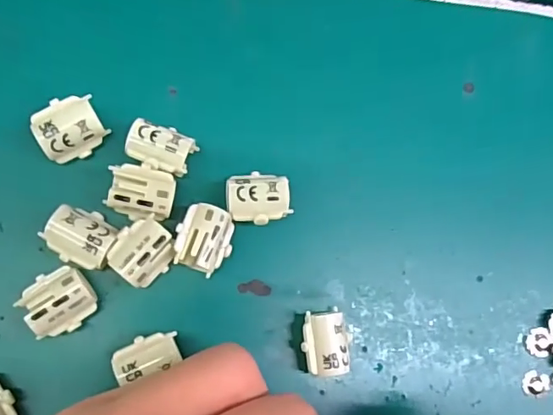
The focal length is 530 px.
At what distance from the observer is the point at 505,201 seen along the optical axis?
0.707ft

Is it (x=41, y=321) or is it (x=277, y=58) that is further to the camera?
(x=277, y=58)

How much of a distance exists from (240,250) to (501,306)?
0.104 m

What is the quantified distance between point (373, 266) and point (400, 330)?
26 mm

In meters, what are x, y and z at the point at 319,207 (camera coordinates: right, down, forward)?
(0.016, 0.000, 0.202)

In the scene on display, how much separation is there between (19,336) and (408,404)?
0.142m

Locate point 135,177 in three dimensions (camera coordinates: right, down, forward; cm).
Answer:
(-4.8, -1.0, 17.9)

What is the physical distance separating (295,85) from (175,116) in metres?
0.048

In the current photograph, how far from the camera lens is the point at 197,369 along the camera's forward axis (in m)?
0.148

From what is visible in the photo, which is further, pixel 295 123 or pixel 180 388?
pixel 295 123

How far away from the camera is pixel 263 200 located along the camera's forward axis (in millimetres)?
186

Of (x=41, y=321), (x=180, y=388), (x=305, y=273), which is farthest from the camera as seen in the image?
(x=305, y=273)

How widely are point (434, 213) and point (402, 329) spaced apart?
0.047m

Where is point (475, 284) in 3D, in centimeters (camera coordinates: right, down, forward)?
(7.7, 3.0, 20.7)

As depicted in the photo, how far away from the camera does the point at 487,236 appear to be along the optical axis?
21.1 cm

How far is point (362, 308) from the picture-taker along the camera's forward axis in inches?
7.83

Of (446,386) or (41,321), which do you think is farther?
(446,386)

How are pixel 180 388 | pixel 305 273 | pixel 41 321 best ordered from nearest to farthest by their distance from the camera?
pixel 180 388
pixel 41 321
pixel 305 273

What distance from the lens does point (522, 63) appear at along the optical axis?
22.7 cm

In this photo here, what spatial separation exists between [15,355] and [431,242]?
0.157 meters

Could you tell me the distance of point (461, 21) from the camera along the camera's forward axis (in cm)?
22.3

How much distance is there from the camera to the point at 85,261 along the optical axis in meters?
0.174

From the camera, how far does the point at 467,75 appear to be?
0.723 feet
